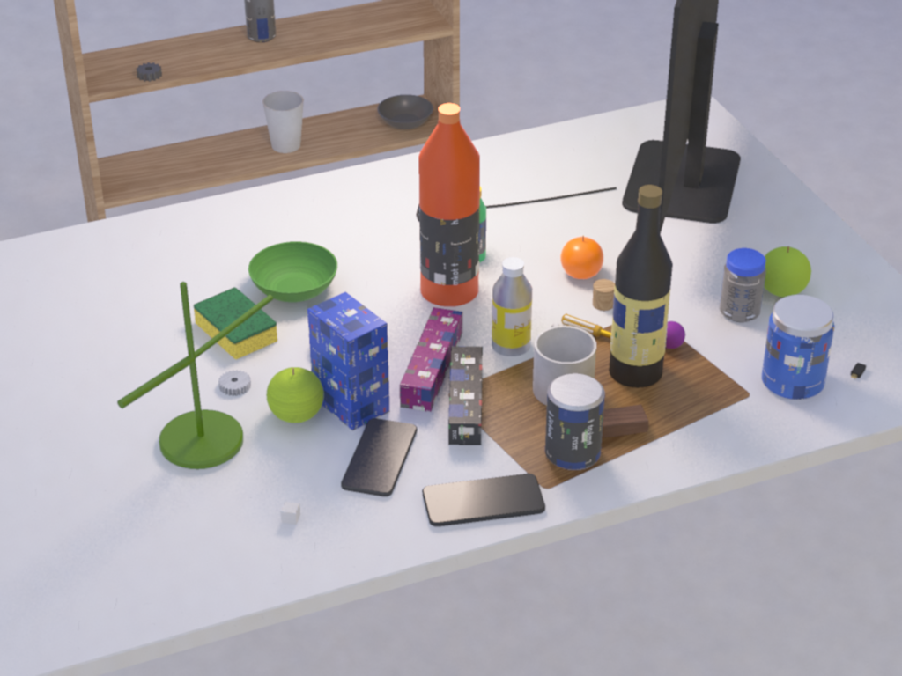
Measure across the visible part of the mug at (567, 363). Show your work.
Physical size: about 8.4 cm
Edges: (533, 362), (595, 365)
Size in the image = sqrt((595 - 533)^2 + (365 - 362)^2) = 62 px
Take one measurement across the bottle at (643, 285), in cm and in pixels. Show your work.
Physical size: about 7.3 cm
Edges: (615, 283), (669, 288)
Size in the image = sqrt((669 - 615)^2 + (288 - 283)^2) = 54 px
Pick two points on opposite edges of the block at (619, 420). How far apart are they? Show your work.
Physical size: about 6.1 cm
Edges: (602, 423), (647, 417)
Size in the image = sqrt((647 - 602)^2 + (423 - 417)^2) = 45 px
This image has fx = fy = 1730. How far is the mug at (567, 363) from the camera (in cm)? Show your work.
Distance from the camera = focal length * physical size / size in the image = 1730 * 8.4 / 62 = 234.4 cm
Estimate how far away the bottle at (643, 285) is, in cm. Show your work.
Distance from the camera = focal length * physical size / size in the image = 1730 * 7.3 / 54 = 233.9 cm
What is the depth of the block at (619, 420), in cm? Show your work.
Distance from the camera = focal length * physical size / size in the image = 1730 * 6.1 / 45 = 234.5 cm
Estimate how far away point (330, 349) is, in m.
2.299
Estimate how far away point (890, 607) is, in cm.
301.6
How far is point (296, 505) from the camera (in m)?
2.199
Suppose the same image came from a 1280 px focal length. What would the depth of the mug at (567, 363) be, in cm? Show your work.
Distance from the camera = focal length * physical size / size in the image = 1280 * 8.4 / 62 = 173.4 cm
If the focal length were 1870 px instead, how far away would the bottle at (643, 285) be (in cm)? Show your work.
Distance from the camera = focal length * physical size / size in the image = 1870 * 7.3 / 54 = 252.8 cm
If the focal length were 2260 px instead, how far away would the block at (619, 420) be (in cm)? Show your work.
Distance from the camera = focal length * physical size / size in the image = 2260 * 6.1 / 45 = 306.4 cm
